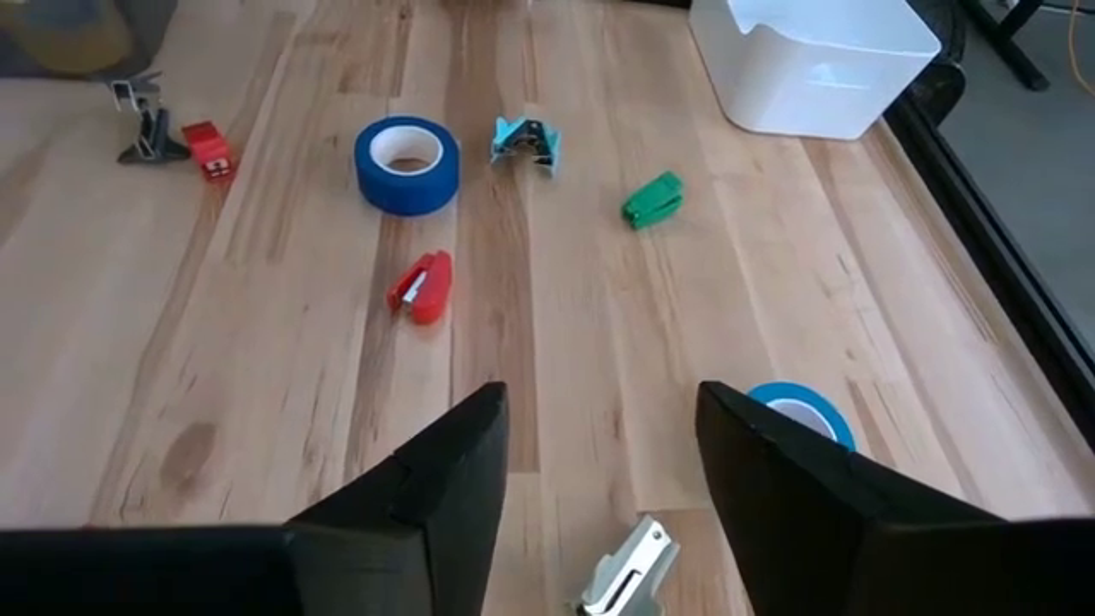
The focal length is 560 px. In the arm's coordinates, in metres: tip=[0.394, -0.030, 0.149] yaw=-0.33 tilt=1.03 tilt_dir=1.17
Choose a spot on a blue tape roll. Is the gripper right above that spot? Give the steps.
Blue tape roll: pixel (408, 194)
Going straight down, the gripper lands at: (536, 579)
Gap right in the image ≈ -0.084 m
Gap up in the image ≈ 0.195 m
Image right, in the arm's axes = (cos(yaw), sin(yaw)) = (cos(-0.33), sin(-0.33)) = (0.946, -0.324)
Image up, in the arm's axes = (-sin(yaw), cos(yaw)) = (0.324, 0.946)
Move = gap right * image right + gap up * image up = -0.084 * (0.946, -0.324) + 0.195 * (0.324, 0.946) = (-0.016, 0.212) m
New position = tip + move = (0.394, -0.030) + (-0.016, 0.212) = (0.378, 0.182) m
Distance to move = sqrt((-0.016)^2 + 0.212^2) = 0.213 m
Lined up (within 0.02 m)? 0.213 >= 0.02, so no
